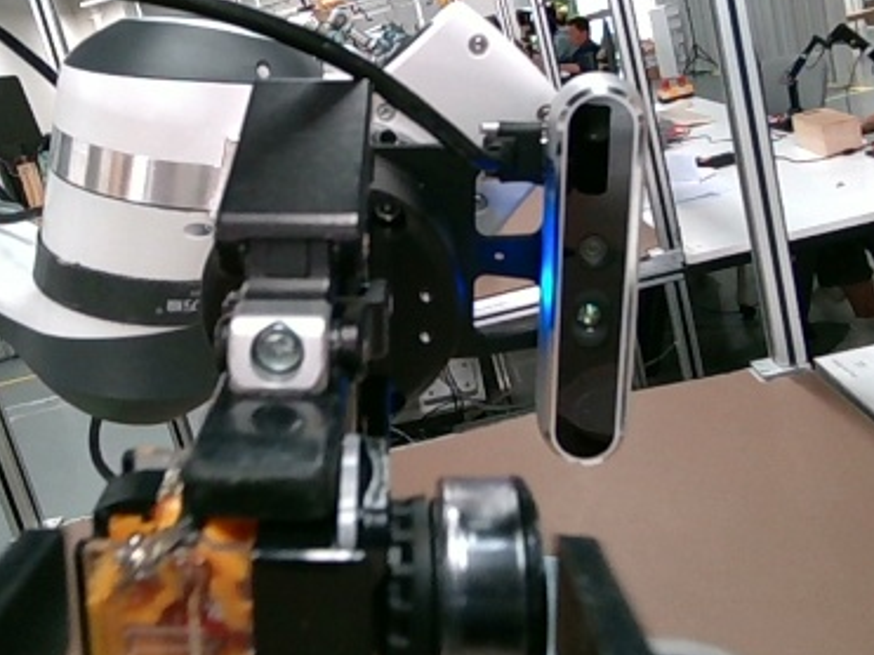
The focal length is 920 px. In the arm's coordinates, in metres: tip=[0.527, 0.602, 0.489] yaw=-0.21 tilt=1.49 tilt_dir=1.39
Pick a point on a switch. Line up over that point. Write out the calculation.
Switch: at (300, 601)
Going straight down, the gripper lands at: (317, 562)
Error right in the image ≈ 0.001 m
Error up in the image ≈ -0.024 m
Image right, in the arm's axes = (cos(yaw), sin(yaw)) = (cos(-0.21), sin(-0.21)) = (0.978, -0.208)
Image up, in the arm's axes = (-sin(yaw), cos(yaw)) = (0.208, 0.978)
Move = error right * image right + error up * image up = 0.001 * (0.978, -0.208) + (-0.024) * (0.208, 0.978) = (-0.004, -0.024) m
Target = tip + move = (0.527, 0.602) + (-0.004, -0.024) = (0.523, 0.578) m
Distance to move = sqrt((-0.004)^2 + (-0.024)^2) = 0.024 m
Lined up before moving (within 0.02 m)? 0.024 >= 0.02, so no
